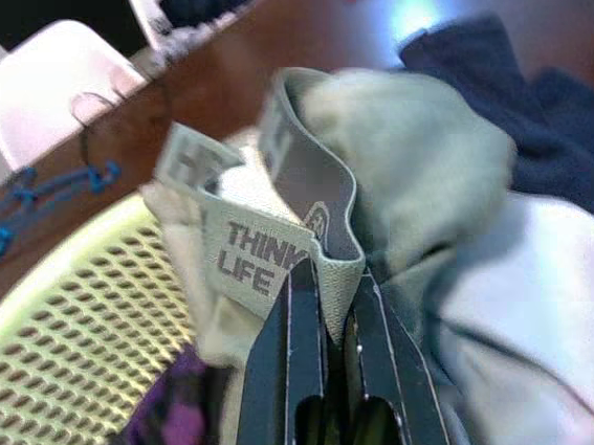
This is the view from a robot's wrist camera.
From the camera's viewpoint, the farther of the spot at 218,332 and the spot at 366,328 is the spot at 218,332.
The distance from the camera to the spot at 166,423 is 21.3 centimeters.
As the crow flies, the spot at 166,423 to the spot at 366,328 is 17.7 centimeters.
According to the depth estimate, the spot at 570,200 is 17.7 centimeters from the camera.
